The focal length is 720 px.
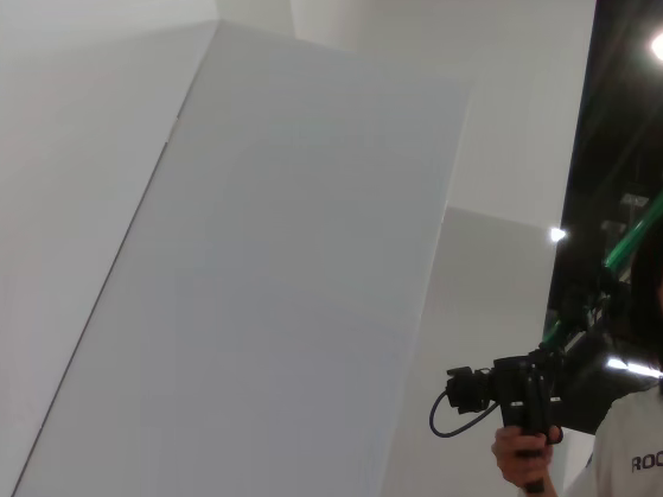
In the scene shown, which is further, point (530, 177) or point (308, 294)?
point (530, 177)

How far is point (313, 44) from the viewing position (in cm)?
108.5

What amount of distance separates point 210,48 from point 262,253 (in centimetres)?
34.5

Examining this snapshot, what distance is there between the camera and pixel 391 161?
39.61 inches

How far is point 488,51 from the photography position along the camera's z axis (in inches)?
96.64

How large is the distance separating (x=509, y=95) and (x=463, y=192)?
0.413 metres

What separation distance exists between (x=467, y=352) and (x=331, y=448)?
121.9cm

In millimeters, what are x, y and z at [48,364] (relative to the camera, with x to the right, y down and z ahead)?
(-308, 127, 793)

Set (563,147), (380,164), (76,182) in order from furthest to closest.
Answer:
(563,147), (380,164), (76,182)

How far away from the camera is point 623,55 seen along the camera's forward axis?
3980 mm

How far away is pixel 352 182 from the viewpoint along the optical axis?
985mm

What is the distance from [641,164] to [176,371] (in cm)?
444.9

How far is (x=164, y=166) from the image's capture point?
0.967m

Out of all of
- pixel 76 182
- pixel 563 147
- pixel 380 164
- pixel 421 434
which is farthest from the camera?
pixel 563 147

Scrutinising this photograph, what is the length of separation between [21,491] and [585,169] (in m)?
4.737

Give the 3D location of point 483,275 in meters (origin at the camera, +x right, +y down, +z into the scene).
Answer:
(0.439, 0.079, 2.085)

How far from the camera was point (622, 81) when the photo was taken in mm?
4130

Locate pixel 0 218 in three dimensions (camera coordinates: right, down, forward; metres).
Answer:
(-0.297, -0.027, 0.658)

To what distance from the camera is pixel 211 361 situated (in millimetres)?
854

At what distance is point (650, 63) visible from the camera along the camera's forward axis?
12.902ft

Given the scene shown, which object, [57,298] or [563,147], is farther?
[563,147]

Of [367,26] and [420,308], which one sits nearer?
[420,308]

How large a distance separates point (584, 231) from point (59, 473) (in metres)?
5.341
